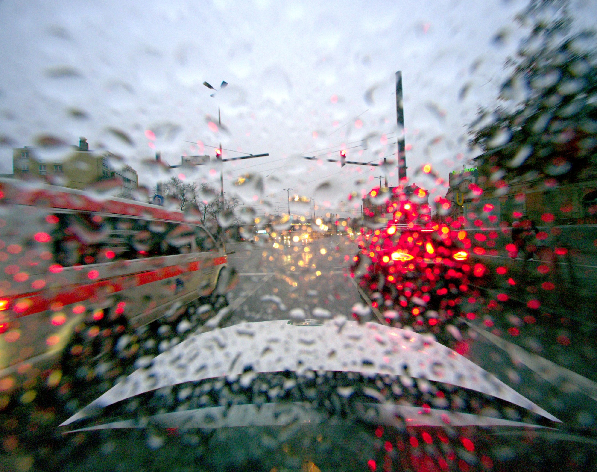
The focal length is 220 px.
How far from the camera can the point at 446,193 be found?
39.4ft

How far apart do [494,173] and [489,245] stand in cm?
1341

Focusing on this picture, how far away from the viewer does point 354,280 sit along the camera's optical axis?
7.62 metres

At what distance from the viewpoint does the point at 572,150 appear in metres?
4.07

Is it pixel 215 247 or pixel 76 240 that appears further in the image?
pixel 215 247

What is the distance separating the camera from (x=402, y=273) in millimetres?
5031

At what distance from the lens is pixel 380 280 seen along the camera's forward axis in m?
5.14

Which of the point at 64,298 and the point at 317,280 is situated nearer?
the point at 64,298

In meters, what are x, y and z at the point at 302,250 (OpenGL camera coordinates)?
(0.01, -4.13, -60.46)

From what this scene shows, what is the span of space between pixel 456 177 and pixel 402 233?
9198 millimetres

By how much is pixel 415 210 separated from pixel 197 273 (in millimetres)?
12057

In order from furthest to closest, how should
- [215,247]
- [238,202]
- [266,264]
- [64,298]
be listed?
1. [238,202]
2. [266,264]
3. [215,247]
4. [64,298]

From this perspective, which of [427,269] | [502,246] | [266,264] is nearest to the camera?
[427,269]

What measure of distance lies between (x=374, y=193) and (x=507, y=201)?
56.9 feet

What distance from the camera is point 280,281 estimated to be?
24.7ft

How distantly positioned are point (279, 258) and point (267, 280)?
174ft

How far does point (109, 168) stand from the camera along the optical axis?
2621mm

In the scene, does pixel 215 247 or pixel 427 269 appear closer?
pixel 427 269

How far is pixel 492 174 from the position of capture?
5.16m

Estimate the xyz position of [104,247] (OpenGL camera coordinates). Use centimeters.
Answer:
(-230, -15, -259)

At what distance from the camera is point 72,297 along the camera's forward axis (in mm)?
2227

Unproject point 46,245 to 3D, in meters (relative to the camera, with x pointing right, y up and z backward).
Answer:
(-2.43, -0.10, -2.12)

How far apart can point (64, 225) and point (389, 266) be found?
17.5ft
